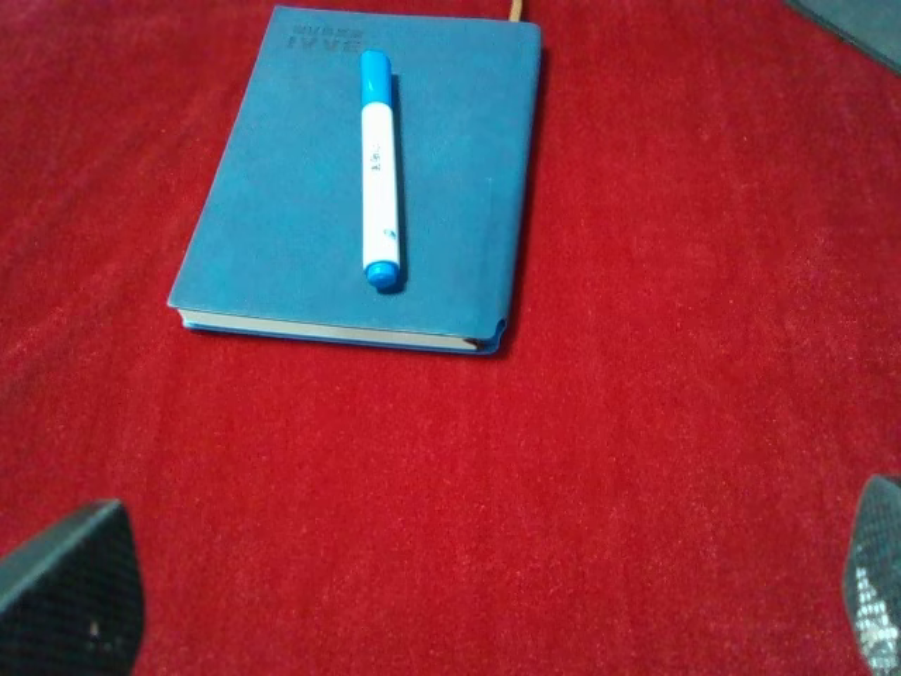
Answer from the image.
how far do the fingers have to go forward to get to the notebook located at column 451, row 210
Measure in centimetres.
29.7
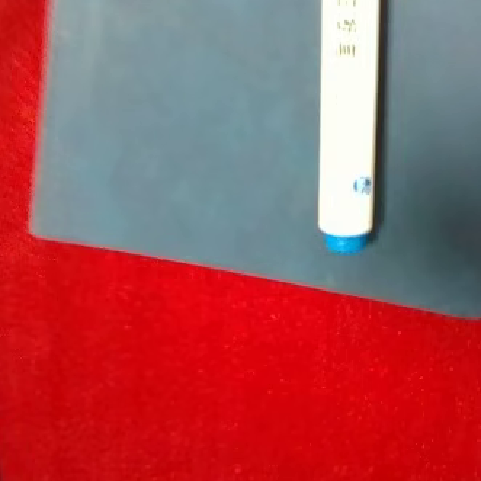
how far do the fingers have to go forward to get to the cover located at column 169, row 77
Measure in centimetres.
15.3
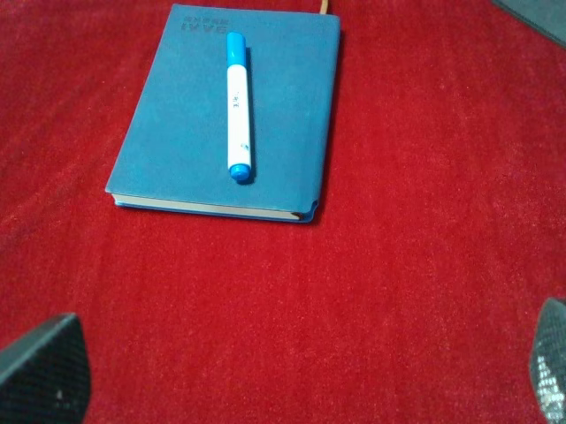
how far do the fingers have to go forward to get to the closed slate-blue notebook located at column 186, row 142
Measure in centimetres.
29.1
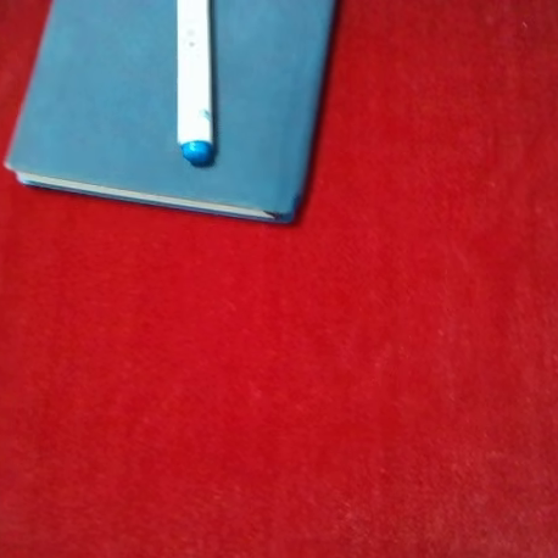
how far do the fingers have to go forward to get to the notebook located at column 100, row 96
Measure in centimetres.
29.9
